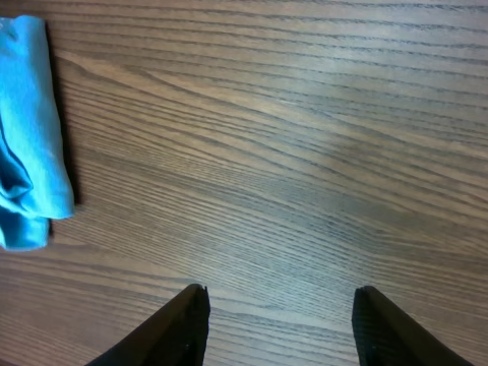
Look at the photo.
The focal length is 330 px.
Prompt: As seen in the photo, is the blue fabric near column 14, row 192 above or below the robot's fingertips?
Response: above

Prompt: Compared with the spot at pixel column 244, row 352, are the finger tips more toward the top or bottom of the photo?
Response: top

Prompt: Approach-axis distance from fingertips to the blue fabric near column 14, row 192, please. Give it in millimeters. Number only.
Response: 161

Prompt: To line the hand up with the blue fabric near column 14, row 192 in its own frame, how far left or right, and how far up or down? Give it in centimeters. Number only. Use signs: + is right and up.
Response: (-21.4, -4.6)

